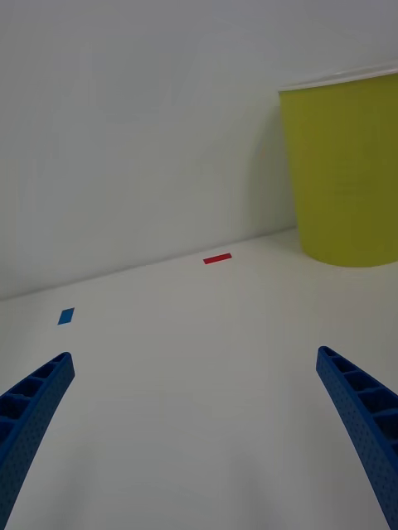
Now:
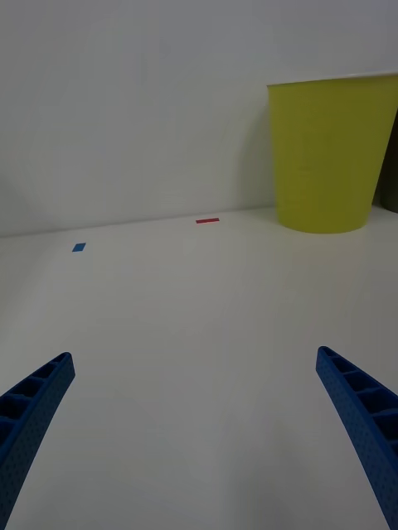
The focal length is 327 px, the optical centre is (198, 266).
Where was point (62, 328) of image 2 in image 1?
[51, 483]
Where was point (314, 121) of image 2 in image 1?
[352, 133]
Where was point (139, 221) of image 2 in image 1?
[135, 267]
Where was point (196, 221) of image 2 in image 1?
[204, 260]
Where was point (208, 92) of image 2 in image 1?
[201, 105]
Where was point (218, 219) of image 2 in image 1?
[230, 256]
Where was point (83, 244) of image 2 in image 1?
[71, 310]
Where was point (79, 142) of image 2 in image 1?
[49, 186]
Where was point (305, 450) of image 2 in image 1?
out of view
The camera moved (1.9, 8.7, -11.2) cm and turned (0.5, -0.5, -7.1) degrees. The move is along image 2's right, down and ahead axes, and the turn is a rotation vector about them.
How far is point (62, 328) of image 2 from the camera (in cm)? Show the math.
In image 1: (51, 483)
Lens distortion: small
Corrected for the turn = (51, 483) rotated by (-0.5, 0.5, 7.1) degrees = (28, 466)
Parallax in y = 466 - 328 = 138 px
Pixels from centre = 466 - 266 = 200 px
Depth = (focal length * move down - pixels from centre * move ahead) / parallax = (327 * 8.7 - 200 * (-11.2)) / 138 = (2844.9 - (-2240)) / 138 = 5084.9 / 138 = 36.8 cm
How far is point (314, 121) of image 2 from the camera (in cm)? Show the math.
In image 1: (352, 133)
Lens distortion: small
Corrected for the turn = (352, 133) rotated by (-0.5, 0.5, 7.1) degrees = (370, 156)
Parallax in x = 370 - 314 = 56 px
Pixels from centre = 370 - 198 = 172 px
Depth = (focal length * move right - pixels from centre * move ahead) / parallax = (327 * 1.9 - 172 * (-11.2)) / 56 = (621.3 - (-1926.4)) / 56 = 2547.7 / 56 = 45.5 cm
